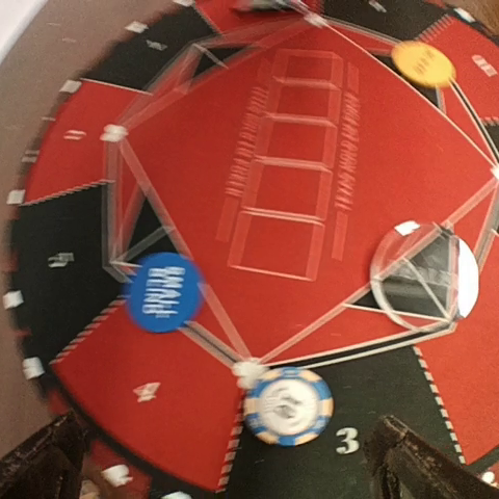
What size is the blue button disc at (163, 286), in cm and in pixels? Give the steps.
Actual span: about 4.7 cm
Edges: (163, 253), (163, 332)
Apparent span = 332 - 253 = 79 px
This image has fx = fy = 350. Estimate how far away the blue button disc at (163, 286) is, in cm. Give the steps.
Depth = focal length * actual span / apparent span = 350 * 4.7 / 79 = 20.8 cm
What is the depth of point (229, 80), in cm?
24.9
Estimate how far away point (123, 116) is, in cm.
26.4
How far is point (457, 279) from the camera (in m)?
0.162
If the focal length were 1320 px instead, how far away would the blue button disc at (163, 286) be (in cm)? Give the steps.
Depth = focal length * actual span / apparent span = 1320 * 4.7 / 79 = 78.5 cm
